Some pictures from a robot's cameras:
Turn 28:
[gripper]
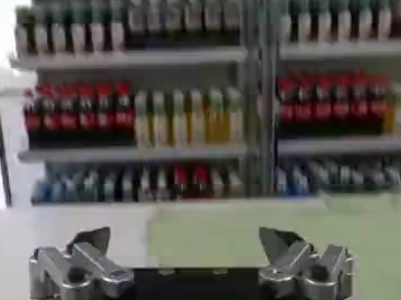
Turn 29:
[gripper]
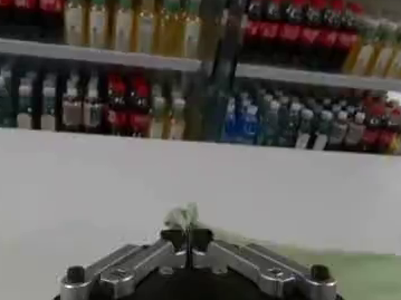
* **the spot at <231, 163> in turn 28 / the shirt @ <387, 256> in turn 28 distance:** 3.1 ft
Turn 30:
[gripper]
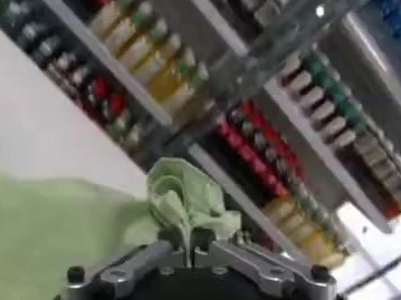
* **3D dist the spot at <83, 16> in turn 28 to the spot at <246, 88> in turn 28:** 2.0 ft
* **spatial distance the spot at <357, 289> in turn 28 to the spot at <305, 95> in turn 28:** 3.0 ft
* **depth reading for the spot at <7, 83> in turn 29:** 3.6 ft
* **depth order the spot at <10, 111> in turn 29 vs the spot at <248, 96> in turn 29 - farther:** The spot at <248, 96> in turn 29
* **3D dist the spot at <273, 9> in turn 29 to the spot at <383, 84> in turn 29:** 1.6 ft
